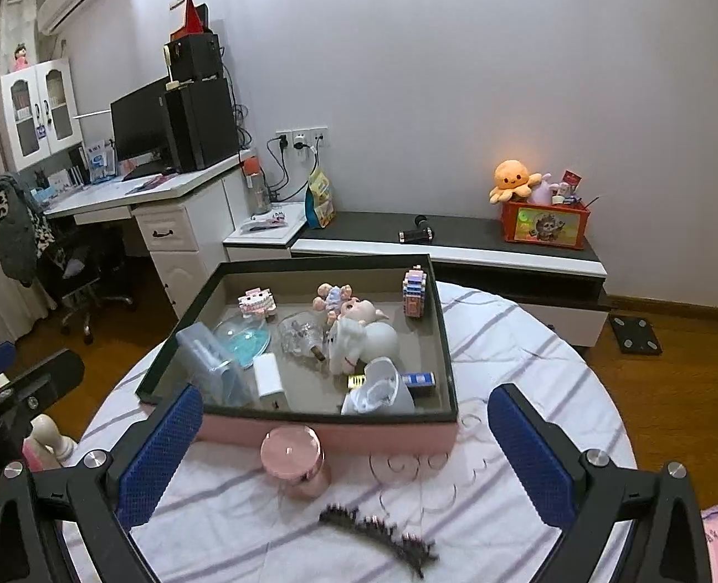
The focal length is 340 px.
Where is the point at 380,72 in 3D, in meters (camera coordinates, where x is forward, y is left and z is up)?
(1.127, -0.092, 0.847)

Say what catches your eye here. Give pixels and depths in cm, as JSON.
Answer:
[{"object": "red toy box", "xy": [542, 223], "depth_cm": 109.6}, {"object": "low bench", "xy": [461, 243], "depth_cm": 118.4}, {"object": "white plush", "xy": [366, 338], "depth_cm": 31.6}, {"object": "dark hair clip", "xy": [377, 531], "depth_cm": 20.0}, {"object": "pink jar", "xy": [293, 458], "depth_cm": 21.5}, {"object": "striped cloth", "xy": [517, 352], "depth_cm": 33.5}]

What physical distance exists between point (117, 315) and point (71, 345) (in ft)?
1.190

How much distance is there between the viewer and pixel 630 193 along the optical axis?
3.550 feet

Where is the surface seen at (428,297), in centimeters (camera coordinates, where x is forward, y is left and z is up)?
(39.7, -8.2, -0.7)

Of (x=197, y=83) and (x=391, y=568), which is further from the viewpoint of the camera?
(x=197, y=83)

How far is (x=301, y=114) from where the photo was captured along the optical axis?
1.300 meters

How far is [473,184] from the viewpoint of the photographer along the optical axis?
4.249 ft

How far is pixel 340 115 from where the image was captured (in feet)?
4.161

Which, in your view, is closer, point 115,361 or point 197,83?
point 197,83

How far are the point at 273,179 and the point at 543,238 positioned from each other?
1184 mm

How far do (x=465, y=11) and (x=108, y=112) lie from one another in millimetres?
2012

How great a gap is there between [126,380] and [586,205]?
62.21 inches

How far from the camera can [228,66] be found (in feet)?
3.990

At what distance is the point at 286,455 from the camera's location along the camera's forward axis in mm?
217

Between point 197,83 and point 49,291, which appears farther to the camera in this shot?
point 49,291

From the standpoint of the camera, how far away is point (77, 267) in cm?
135.3

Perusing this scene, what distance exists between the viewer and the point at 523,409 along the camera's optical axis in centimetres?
8.8
